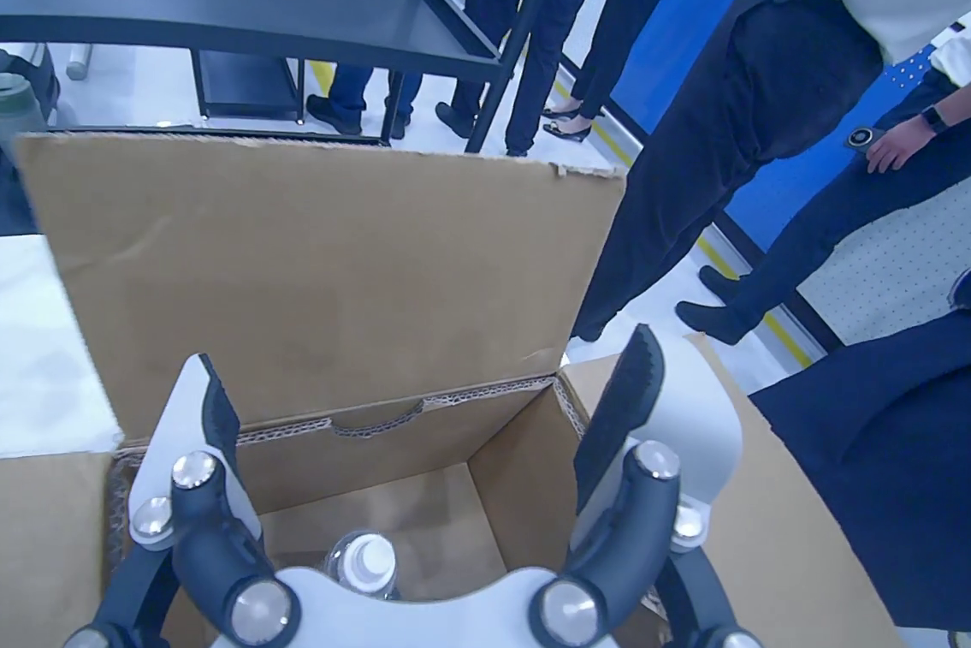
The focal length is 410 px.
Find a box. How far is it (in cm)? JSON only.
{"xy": [383, 311], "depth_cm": 16.9}
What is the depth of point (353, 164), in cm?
13.0
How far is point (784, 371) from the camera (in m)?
1.58
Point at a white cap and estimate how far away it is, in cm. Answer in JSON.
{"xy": [368, 561], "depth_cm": 16.4}
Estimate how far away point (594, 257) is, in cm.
20.0
